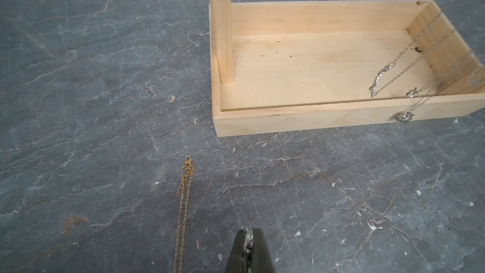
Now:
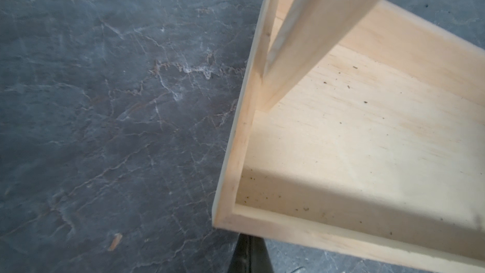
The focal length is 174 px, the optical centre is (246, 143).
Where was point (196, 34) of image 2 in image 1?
[205, 20]
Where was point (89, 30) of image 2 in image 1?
[158, 25]
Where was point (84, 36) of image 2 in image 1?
[156, 27]
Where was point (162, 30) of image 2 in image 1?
[189, 20]
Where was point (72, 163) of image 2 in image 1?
[153, 71]
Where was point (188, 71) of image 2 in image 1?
[202, 34]
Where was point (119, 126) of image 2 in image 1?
[172, 57]
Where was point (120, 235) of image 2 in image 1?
[174, 97]
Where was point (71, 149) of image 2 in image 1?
[152, 67]
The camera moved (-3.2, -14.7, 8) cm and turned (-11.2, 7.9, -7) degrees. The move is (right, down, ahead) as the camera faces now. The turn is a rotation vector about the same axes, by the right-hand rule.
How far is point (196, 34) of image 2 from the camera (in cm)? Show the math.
Match in image 1: (205, 20)
Lens distortion: small, but non-square pixels can throw off triangulation
Depth ≈ 12.5 cm
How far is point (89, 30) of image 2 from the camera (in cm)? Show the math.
Match in image 1: (158, 25)
Lens distortion: small, but non-square pixels can throw off triangulation
Depth ≈ 11.0 cm
